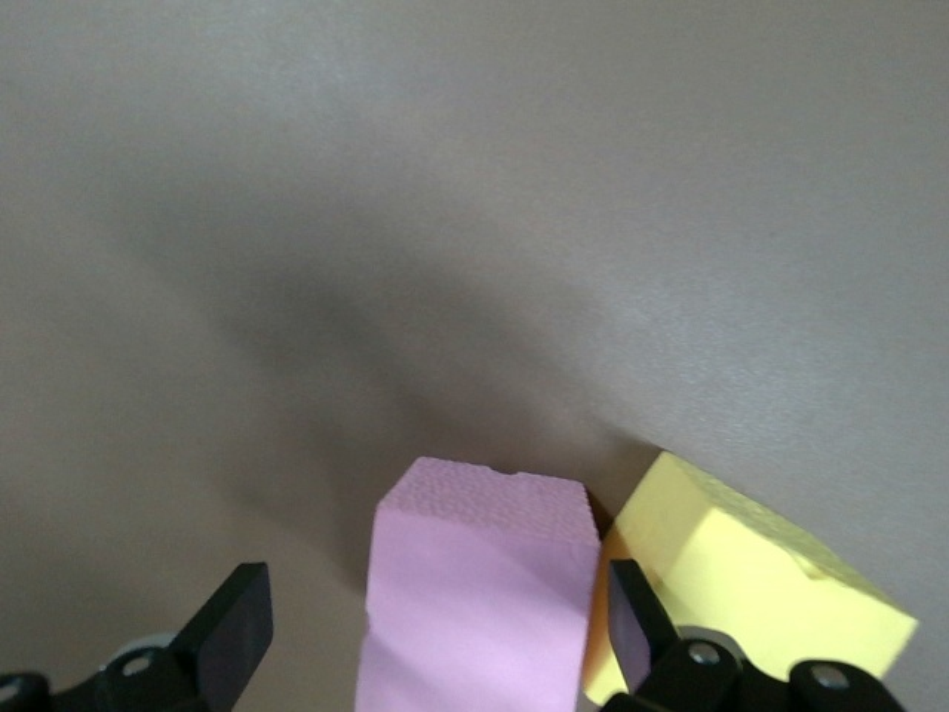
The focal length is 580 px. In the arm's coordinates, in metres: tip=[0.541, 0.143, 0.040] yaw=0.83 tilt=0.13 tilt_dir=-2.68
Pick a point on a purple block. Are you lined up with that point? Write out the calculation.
Purple block: at (482, 567)
Going straight down, the gripper lands at: (440, 567)
Error right in the image ≈ 0.013 m
Error up in the image ≈ 0.006 m
Image right, in the arm's axes = (cos(yaw), sin(yaw)) = (cos(0.83), sin(0.83)) = (0.675, 0.738)
Image up, in the arm's axes = (-sin(yaw), cos(yaw)) = (-0.738, 0.675)
Move = error right * image right + error up * image up = 0.013 * (0.675, 0.738) + 0.006 * (-0.738, 0.675) = (0.004, 0.014) m
New position = tip + move = (0.541, 0.143) + (0.004, 0.014) = (0.545, 0.157) m
Distance to move = sqrt(0.004^2 + 0.014^2) = 0.015 m
Lined up (within 0.02 m)? 0.015 < 0.02, so yes
